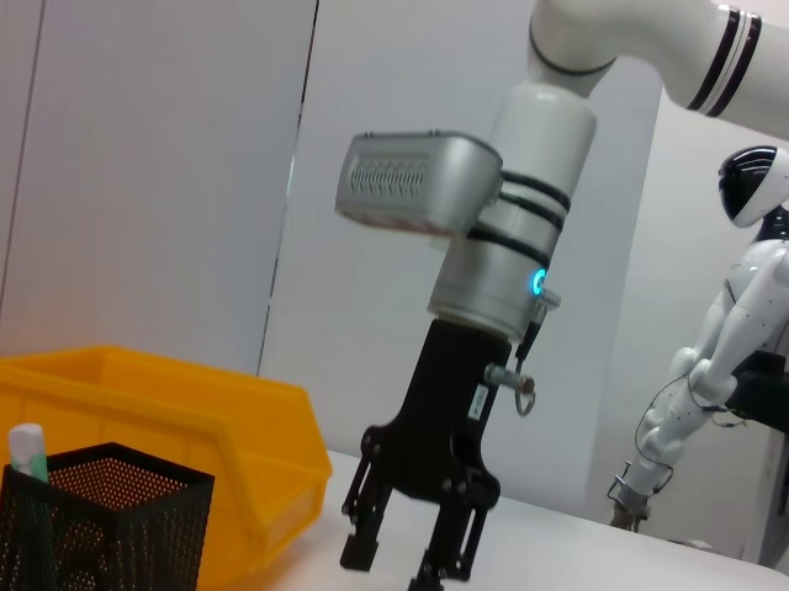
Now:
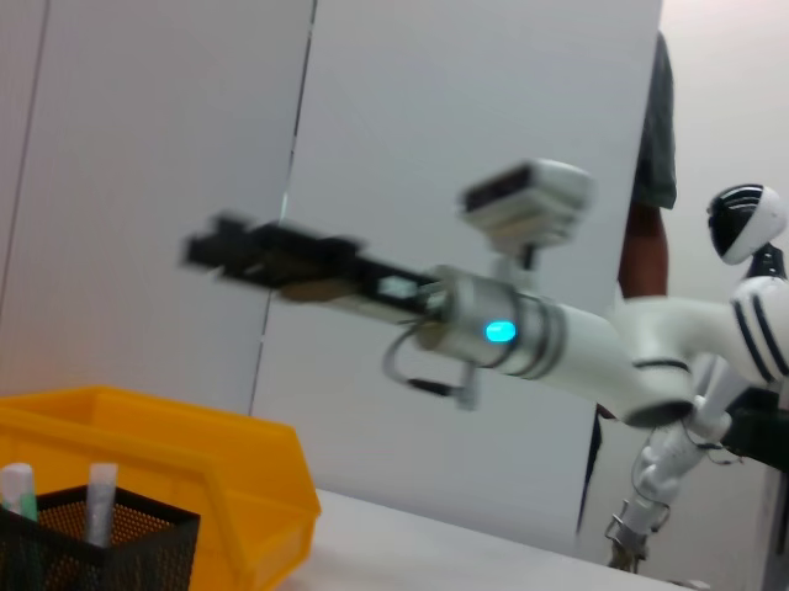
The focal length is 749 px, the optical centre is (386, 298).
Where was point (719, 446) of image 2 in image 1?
[724, 409]
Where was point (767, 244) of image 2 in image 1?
[778, 207]
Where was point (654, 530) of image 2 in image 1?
[655, 490]
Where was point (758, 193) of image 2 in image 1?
[772, 155]
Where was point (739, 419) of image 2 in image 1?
[744, 382]
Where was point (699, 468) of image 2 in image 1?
[703, 431]
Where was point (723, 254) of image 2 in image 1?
[733, 216]
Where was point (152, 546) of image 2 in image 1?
[166, 507]
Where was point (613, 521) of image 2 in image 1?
[615, 482]
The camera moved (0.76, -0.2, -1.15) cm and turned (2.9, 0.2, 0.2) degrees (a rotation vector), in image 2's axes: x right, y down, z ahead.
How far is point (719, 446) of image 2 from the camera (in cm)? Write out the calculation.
Same point in image 1: (724, 409)
Lens distortion: small
Without the rotation = (724, 409) rotated by (-2.9, -0.2, -0.2) degrees = (724, 447)
Parallax in x = 724 − 719 = 5 px, too small to triangulate
Estimated depth ≈ 184.7 cm
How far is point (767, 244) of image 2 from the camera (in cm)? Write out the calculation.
Same point in image 1: (778, 207)
Lens distortion: small
Without the rotation = (778, 207) rotated by (-2.9, -0.2, -0.2) degrees = (773, 244)
Parallax in x = 773 − 767 = 6 px, too small to triangulate
Estimated depth ≈ 191.9 cm
